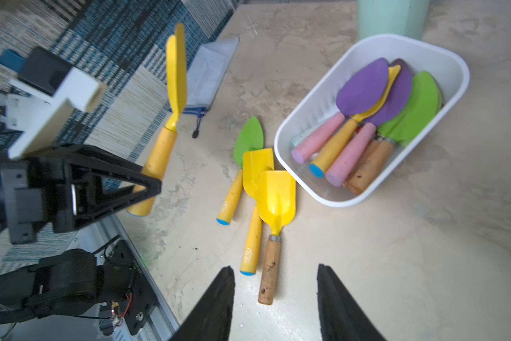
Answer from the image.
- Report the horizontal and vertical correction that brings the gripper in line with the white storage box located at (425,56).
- Right by 208 millimeters; up by 96 millimeters
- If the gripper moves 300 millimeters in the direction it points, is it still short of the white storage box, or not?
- No
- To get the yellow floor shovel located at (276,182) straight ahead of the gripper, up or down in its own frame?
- Down
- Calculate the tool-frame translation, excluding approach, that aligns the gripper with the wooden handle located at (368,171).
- Right by 120 millimeters; down by 28 millimeters
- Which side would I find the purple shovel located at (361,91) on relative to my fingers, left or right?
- Right
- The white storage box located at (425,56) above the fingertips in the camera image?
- Yes
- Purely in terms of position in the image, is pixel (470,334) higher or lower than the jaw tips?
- Lower
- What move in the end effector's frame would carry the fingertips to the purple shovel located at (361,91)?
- Right by 140 millimeters; up by 49 millimeters; forward by 274 millimeters
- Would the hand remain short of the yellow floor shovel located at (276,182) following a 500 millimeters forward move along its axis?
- No
